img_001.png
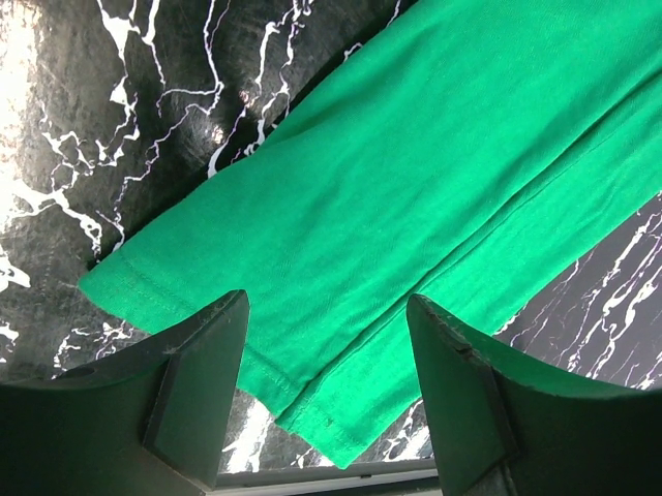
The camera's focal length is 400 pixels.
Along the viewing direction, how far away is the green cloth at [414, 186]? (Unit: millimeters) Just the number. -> 202
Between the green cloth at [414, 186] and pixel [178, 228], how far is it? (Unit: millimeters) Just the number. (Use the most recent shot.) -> 113
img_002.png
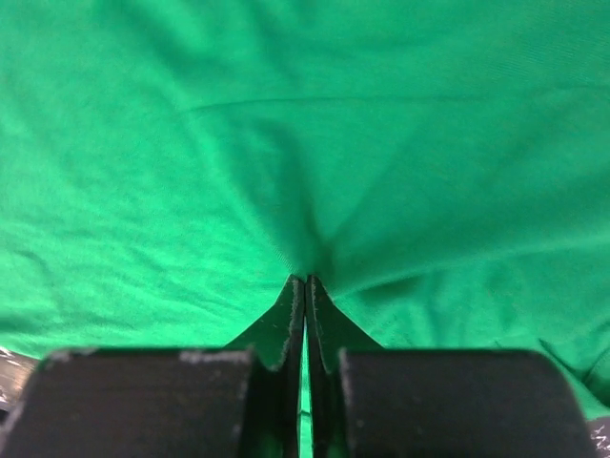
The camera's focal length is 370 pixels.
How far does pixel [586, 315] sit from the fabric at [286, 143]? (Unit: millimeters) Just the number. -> 150
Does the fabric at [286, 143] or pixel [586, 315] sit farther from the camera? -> pixel [586, 315]
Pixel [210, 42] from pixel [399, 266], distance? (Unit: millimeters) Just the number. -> 111
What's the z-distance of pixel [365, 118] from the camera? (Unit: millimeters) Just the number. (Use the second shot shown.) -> 132
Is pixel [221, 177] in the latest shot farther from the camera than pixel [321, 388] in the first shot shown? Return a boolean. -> false
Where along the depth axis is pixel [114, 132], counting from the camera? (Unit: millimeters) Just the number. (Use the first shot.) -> 144
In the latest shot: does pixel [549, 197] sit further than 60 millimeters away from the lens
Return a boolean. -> true
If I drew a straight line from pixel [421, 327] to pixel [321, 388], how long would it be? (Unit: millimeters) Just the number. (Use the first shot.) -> 125
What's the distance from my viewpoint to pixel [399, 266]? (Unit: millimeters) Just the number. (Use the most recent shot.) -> 159
